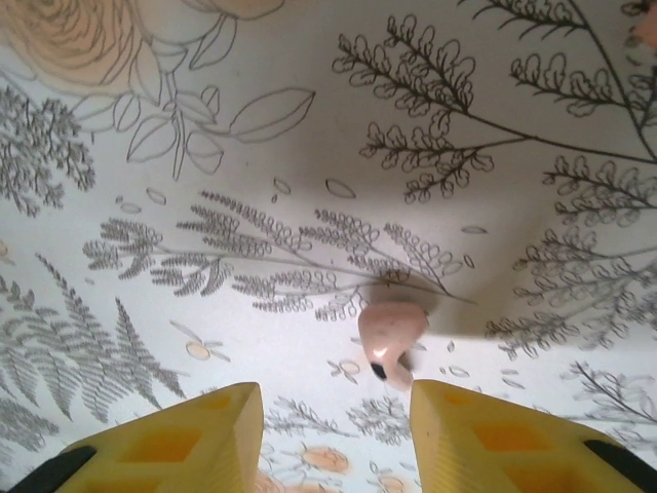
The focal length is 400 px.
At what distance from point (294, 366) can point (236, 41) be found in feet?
0.299

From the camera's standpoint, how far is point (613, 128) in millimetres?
67

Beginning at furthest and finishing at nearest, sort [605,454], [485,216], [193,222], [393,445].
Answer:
[393,445], [193,222], [485,216], [605,454]

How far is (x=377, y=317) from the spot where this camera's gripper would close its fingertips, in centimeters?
2.1

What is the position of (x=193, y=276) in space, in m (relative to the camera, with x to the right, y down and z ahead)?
(-0.039, 0.009, 0.113)

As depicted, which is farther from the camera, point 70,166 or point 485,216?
point 70,166

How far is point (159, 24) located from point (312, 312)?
7.5 cm

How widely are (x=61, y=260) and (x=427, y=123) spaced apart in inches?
4.64

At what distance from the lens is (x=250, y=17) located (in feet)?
0.234

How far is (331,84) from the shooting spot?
0.244ft

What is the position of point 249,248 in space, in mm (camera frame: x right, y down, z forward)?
(-21, 0, 102)

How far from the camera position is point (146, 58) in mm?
80

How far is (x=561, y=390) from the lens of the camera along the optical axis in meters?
0.103

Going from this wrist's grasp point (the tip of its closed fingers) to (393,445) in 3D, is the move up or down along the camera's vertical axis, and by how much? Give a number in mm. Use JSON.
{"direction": "down", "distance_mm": 32}

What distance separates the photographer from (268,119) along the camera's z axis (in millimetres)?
81

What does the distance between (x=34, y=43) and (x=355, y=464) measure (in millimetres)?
158

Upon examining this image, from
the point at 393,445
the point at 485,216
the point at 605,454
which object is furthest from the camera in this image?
the point at 393,445

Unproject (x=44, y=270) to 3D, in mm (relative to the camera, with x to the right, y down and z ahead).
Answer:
(-94, 8, 130)

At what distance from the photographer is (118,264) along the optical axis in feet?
0.390

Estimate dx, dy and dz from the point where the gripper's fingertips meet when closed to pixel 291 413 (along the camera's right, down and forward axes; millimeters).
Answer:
(-15, 23, 47)

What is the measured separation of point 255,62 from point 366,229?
41mm

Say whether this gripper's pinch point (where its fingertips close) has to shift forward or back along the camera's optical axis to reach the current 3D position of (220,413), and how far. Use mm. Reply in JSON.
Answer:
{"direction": "back", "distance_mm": 19}

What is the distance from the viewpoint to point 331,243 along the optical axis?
0.095m

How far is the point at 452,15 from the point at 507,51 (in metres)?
0.011

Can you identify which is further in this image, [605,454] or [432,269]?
[432,269]

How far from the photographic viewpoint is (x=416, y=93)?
7.1 cm

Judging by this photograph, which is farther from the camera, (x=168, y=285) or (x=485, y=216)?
(x=168, y=285)
